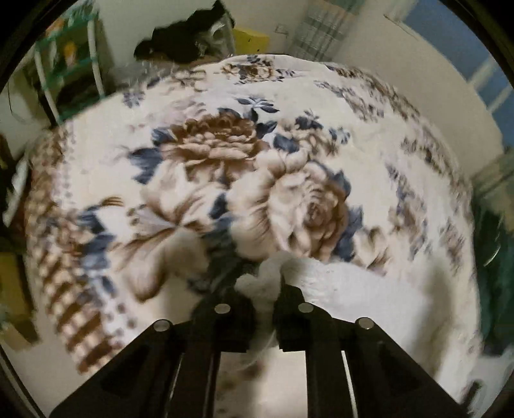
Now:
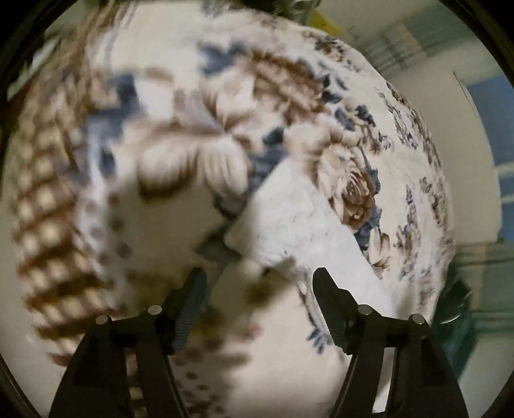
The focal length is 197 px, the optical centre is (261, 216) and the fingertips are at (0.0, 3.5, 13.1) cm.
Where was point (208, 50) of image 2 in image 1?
[138, 153]
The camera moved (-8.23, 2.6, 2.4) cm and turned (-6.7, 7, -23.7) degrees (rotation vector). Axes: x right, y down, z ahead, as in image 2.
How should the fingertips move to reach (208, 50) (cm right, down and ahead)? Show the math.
Same point in image 1: (138, 153)
Lens distortion: too large to triangulate
Estimated depth ≈ 16.8 cm
Right of the camera ≈ -6.4 cm
Down from the camera ≈ -19.9 cm
Offset = (right, down, depth) − fingertips = (-6.4, -19.9, 16.8) − (0.0, 3.5, 13.1) = (-6.4, -23.4, 3.7) cm
Would closing now pinch that exact spot? no
